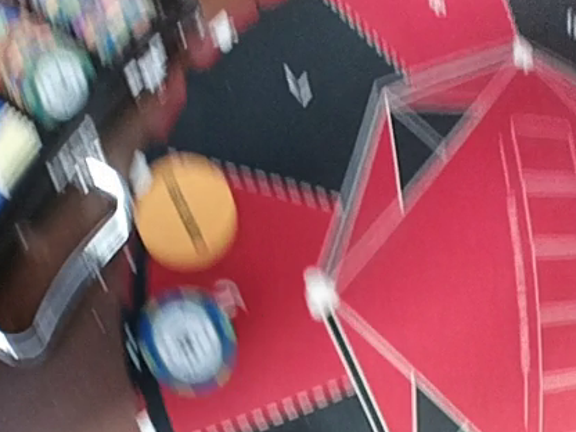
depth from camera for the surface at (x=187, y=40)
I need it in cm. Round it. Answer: 25 cm from the camera.
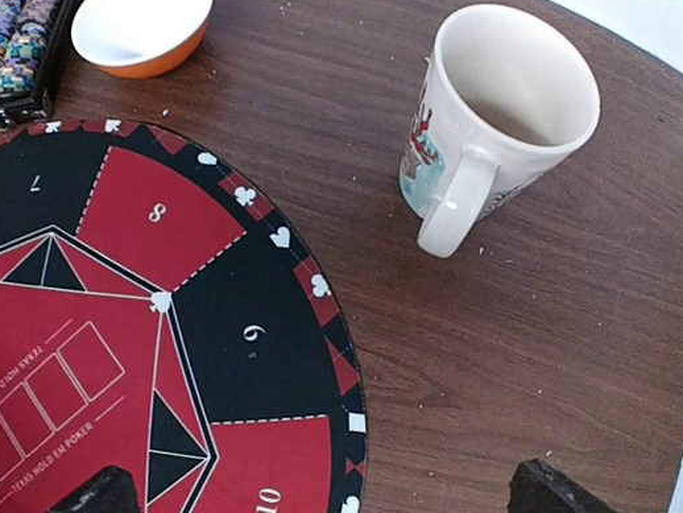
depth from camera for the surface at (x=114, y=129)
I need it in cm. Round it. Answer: 31 cm from the camera.
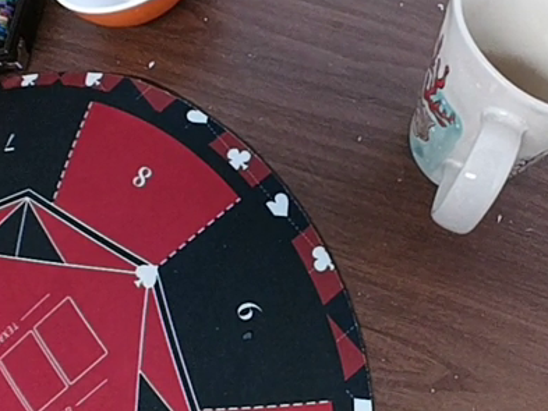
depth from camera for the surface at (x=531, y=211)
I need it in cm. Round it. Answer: 29 cm from the camera.
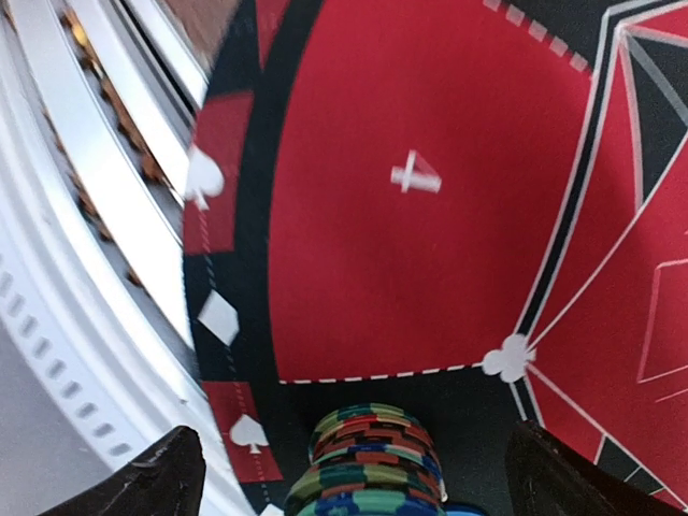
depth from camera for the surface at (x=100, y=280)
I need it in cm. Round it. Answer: 11 cm from the camera.
